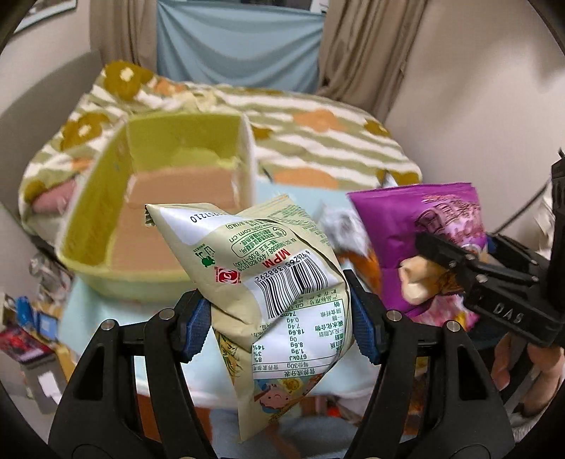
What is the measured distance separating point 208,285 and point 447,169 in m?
1.197

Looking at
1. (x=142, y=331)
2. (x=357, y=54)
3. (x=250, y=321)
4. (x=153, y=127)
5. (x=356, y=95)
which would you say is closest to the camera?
(x=142, y=331)

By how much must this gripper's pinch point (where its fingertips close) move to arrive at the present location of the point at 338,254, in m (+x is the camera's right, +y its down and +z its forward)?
(0.091, 0.025, 0.201)

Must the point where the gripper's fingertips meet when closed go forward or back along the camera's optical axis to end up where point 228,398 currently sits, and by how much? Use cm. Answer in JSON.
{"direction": "forward", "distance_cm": 7.1}

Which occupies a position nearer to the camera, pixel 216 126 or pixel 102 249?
pixel 102 249

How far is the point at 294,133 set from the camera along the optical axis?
87.9 centimetres

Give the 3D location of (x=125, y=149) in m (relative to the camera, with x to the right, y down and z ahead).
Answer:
(-0.305, -0.131, 0.332)

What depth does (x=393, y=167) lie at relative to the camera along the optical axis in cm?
89.5

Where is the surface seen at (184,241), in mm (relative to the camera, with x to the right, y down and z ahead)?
(-36, 10, 75)

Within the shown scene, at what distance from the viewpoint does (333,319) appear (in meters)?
0.084

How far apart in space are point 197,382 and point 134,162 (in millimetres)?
417

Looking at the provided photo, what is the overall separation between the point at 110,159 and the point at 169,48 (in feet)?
4.617

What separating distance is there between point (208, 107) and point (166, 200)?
2.536 ft

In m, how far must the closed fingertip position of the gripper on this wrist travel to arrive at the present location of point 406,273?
0.107

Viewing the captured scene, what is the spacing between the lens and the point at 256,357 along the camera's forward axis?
0.079 m

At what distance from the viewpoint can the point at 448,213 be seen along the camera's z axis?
13.1 centimetres

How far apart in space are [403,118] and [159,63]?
1759 millimetres

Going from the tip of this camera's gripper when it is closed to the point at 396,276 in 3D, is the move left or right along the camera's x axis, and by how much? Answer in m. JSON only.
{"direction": "right", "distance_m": 0.101}

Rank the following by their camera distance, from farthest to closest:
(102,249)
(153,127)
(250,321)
(153,127), (102,249), (250,321)

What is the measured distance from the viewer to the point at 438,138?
2.944 ft

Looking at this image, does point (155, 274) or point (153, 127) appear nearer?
point (155, 274)

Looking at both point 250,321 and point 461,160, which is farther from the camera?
point 461,160

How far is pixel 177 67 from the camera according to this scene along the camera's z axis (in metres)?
1.175

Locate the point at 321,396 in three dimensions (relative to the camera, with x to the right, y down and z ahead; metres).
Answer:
(0.055, 0.250, 0.219)

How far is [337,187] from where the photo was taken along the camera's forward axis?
29.76 inches

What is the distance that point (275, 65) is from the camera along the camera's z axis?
4.215 feet

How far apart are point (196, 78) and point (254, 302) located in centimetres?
171.0
